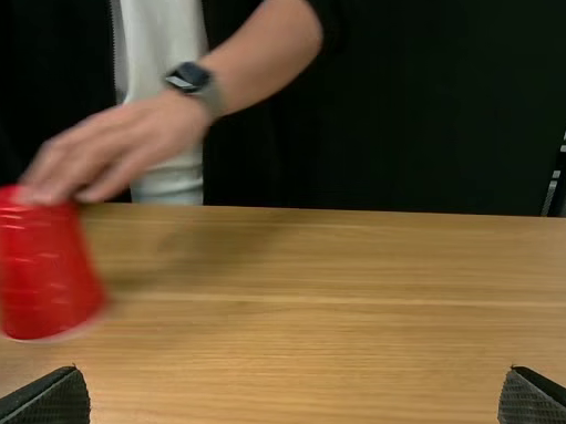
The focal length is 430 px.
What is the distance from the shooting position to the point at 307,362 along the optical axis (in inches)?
13.73

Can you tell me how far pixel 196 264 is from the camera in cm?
49.1

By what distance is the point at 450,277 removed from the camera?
47.6cm

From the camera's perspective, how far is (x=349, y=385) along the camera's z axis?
32.6 centimetres

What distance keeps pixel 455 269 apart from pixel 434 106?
1.392 ft

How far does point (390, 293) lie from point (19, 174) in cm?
60.2

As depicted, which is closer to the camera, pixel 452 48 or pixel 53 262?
pixel 53 262

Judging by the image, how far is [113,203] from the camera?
0.67 meters

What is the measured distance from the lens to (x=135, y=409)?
0.986ft

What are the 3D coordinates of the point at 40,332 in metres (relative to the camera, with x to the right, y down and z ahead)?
(-0.208, 0.104, 0.365)

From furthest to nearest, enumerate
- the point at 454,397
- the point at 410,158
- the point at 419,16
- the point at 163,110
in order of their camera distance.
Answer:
the point at 410,158 > the point at 419,16 > the point at 163,110 > the point at 454,397

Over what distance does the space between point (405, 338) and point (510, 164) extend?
64.2 centimetres

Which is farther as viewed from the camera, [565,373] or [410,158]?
[410,158]

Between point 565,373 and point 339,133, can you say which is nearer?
point 565,373

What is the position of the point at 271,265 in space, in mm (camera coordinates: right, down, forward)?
(-12, 61, 493)

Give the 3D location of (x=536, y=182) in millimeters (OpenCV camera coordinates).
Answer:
(536, -63, 896)

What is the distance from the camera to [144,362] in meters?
0.34

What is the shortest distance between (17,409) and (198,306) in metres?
0.35

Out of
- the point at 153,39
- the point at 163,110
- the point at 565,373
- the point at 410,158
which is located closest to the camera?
the point at 565,373

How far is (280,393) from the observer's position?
1.042 ft

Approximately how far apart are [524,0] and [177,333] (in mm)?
808

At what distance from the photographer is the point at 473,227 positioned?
1.979ft

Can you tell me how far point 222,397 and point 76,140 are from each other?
0.25 meters
